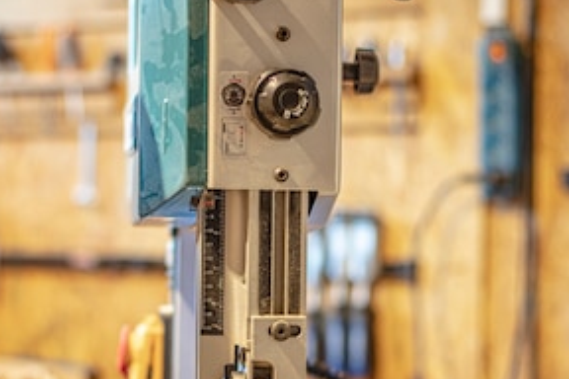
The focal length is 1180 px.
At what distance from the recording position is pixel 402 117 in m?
3.73

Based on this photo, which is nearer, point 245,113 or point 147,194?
point 245,113

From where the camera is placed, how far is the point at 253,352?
1.26 metres

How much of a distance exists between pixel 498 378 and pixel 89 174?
1.56 meters

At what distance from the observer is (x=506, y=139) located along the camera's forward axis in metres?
3.55

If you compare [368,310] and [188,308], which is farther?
[368,310]

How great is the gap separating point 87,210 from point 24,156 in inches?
12.9

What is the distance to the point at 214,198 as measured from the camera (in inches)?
50.9

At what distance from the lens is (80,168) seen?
164 inches

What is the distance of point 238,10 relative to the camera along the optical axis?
1255 millimetres

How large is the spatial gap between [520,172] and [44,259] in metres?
1.69

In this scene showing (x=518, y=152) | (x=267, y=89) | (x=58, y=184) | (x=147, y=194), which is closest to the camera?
(x=267, y=89)

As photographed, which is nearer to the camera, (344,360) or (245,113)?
(245,113)

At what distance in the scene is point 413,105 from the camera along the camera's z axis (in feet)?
12.2

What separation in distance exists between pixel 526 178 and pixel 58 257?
5.38 ft

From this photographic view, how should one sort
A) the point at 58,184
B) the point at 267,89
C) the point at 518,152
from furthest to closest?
1. the point at 58,184
2. the point at 518,152
3. the point at 267,89

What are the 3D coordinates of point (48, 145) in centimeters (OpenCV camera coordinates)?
(-84, -16, 421)

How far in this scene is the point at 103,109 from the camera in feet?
13.5

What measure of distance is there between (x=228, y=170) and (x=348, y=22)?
261 cm

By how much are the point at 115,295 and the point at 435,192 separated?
117 centimetres

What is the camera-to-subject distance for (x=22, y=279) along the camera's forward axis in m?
4.20

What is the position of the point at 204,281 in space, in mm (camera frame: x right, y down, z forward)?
(-88, 101, 1293)

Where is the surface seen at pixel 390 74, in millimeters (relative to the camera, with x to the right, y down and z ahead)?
(327, -356, 3708)
